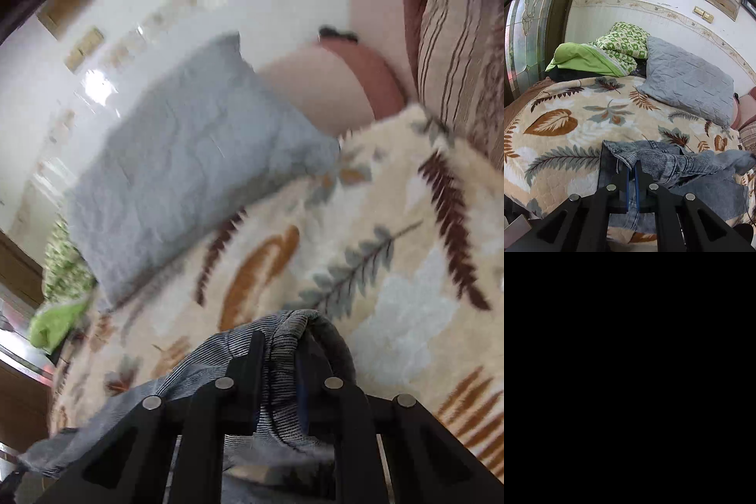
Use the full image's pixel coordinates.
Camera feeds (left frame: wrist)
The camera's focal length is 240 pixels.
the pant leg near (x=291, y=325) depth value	12 centimetres.
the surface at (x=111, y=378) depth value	37 centimetres.
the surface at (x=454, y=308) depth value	15 centimetres.
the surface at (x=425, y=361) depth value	14 centimetres.
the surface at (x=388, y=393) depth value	14 centimetres.
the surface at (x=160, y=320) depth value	39 centimetres.
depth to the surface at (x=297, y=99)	42 centimetres.
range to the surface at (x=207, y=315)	33 centimetres.
